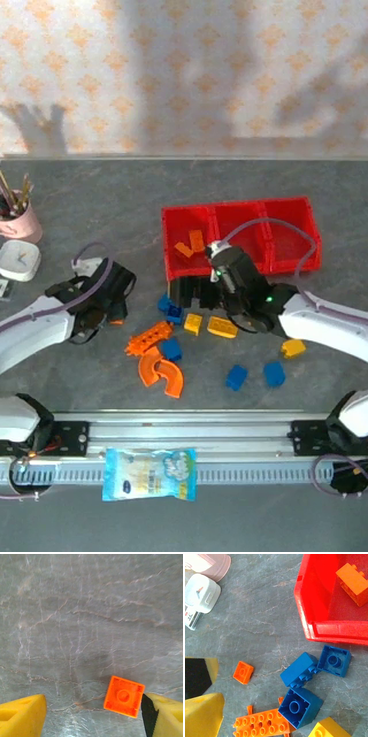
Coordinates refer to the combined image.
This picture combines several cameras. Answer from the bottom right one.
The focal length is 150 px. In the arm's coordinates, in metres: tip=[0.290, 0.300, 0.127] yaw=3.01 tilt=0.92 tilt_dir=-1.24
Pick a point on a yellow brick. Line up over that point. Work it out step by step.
Yellow brick: at (328, 729)
Where the gripper would land: (343, 698)
Gap right in the picture ≈ -0.010 m
Gap up in the picture ≈ -0.030 m
Picture right, in the arm's axes = (cos(yaw), sin(yaw)) = (cos(3.01), sin(3.01)) = (-0.991, 0.131)
Picture up, in the arm's axes = (-sin(yaw), cos(yaw)) = (-0.131, -0.991)
Move = gap right × picture right + gap up × picture up = -0.010 × (-0.991, 0.131) + (-0.030) × (-0.131, -0.991) = (0.014, 0.028) m
New position = tip + move = (0.290, 0.300) + (0.014, 0.028) = (0.304, 0.328) m
Distance to move = √(0.014² + 0.028²) = 0.031 m
Lined up before moving (within 0.02 m)? 0.031 ≥ 0.02, so no
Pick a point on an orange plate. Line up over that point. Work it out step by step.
Orange plate: at (261, 723)
Where the gripper would land: (343, 698)
Gap right in the picture ≈ -0.118 m
Gap up in the picture ≈ -0.036 m
Picture right, in the arm's axes = (cos(yaw), sin(yaw)) = (cos(3.01), sin(3.01)) = (-0.991, 0.131)
Picture up, in the arm's axes = (-sin(yaw), cos(yaw)) = (-0.131, -0.991)
Move = gap right × picture right + gap up × picture up = -0.118 × (-0.991, 0.131) + (-0.036) × (-0.131, -0.991) = (0.122, 0.020) m
New position = tip + move = (0.290, 0.300) + (0.122, 0.020) = (0.412, 0.320) m
Distance to move = √(0.122² + 0.020²) = 0.124 m
Lined up before moving (within 0.02 m)? 0.124 ≥ 0.02, so no
